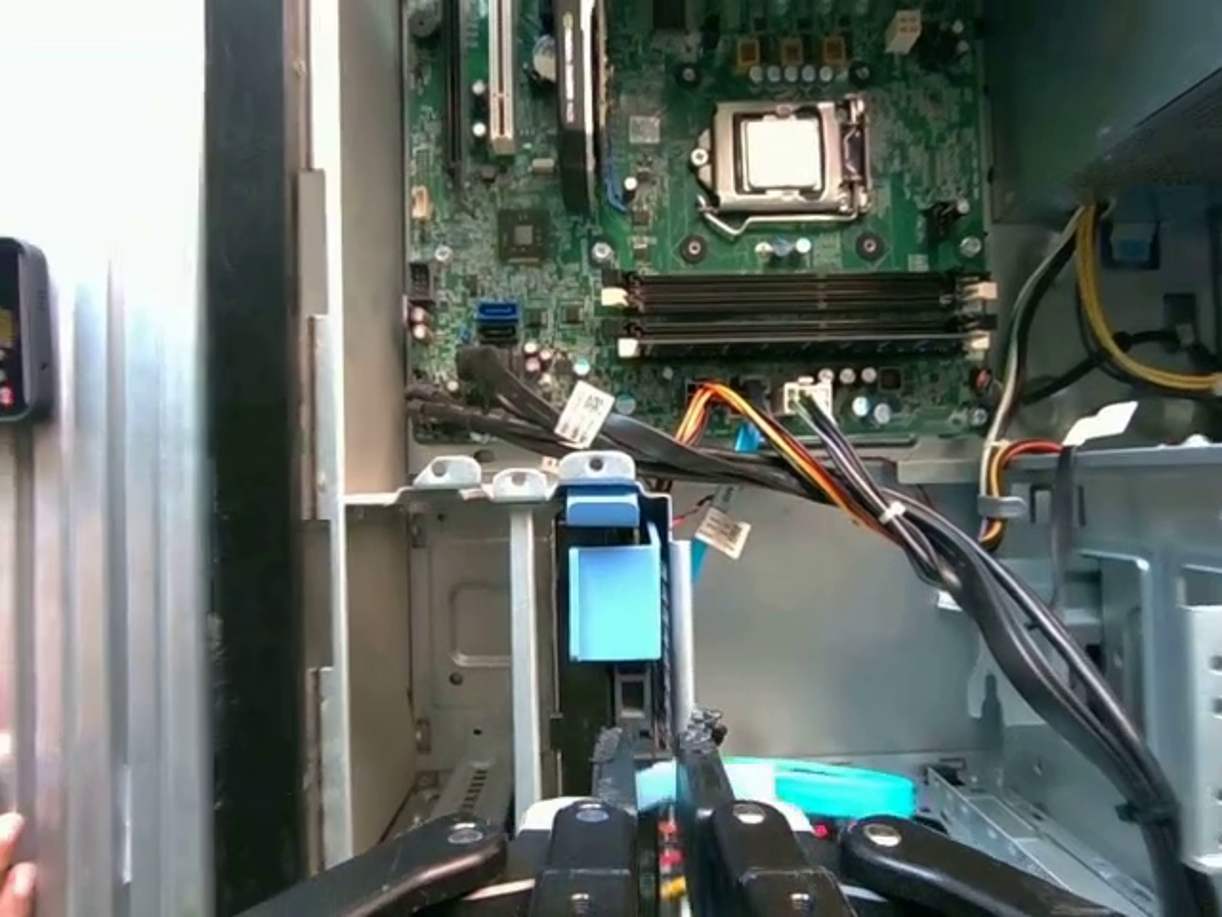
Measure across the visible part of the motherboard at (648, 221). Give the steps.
Actual size ≈ 24.4 cm
Edges: (409, 221), (986, 221)
Size in the image = 986 − 409 = 577 px
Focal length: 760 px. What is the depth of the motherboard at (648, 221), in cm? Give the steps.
Depth = focal length × actual size ÷ size in the image = 760 × 24.4 ÷ 577 = 32.1 cm
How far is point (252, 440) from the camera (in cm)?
15.4
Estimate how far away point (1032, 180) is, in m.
0.300
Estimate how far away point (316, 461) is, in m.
0.161
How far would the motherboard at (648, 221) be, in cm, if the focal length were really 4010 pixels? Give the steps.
Depth = focal length × actual size ÷ size in the image = 4010 × 24.4 ÷ 577 = 169.6 cm
